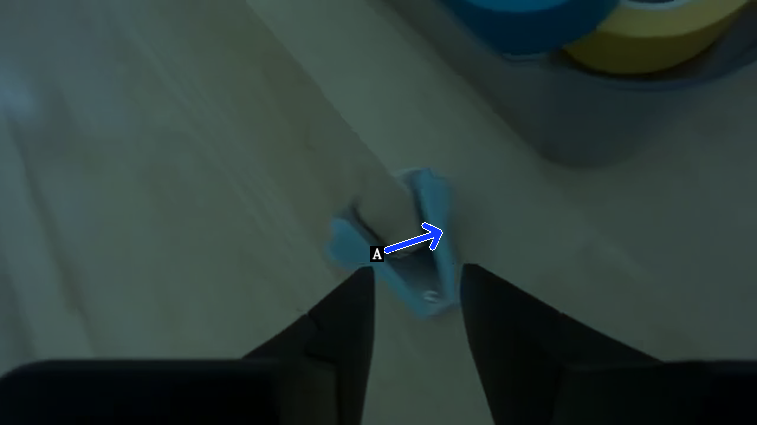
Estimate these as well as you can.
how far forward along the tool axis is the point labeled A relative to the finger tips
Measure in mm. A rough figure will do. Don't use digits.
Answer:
Forty millimetres.
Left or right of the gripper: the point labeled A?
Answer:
Right.
